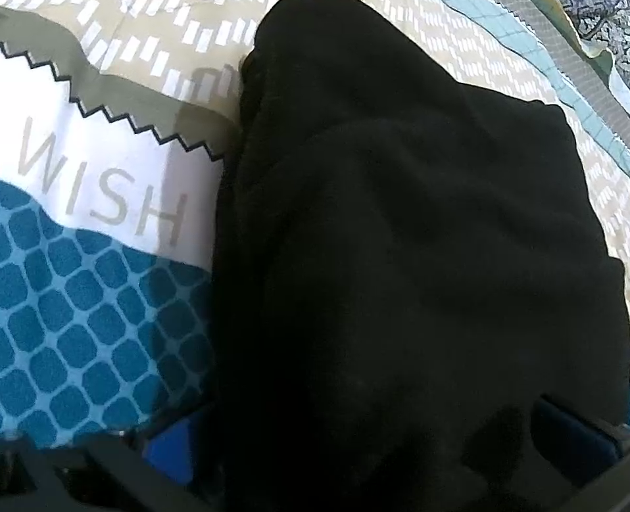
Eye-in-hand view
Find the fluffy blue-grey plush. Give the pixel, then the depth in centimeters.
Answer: Not in the image.
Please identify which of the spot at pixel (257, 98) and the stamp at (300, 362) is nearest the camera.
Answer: Not in view.
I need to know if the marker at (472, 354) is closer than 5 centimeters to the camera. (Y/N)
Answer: Not found.
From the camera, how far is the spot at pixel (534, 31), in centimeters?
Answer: 50.8
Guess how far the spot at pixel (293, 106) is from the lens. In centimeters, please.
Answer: 14.6
